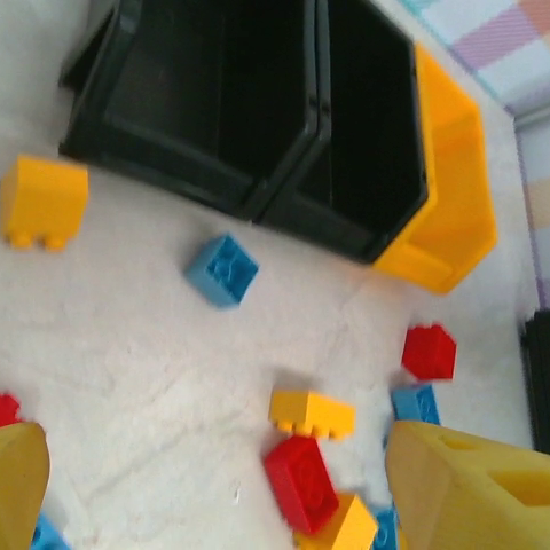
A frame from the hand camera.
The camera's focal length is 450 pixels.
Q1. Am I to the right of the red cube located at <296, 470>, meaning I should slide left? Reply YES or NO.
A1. NO.

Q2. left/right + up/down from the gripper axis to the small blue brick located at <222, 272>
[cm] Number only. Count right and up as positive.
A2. (1, -5)

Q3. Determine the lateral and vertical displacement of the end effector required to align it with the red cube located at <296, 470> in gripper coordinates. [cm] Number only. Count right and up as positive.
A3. (5, -15)

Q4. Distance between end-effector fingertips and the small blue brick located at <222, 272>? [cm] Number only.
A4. 19

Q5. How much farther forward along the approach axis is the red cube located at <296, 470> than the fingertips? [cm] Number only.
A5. 12

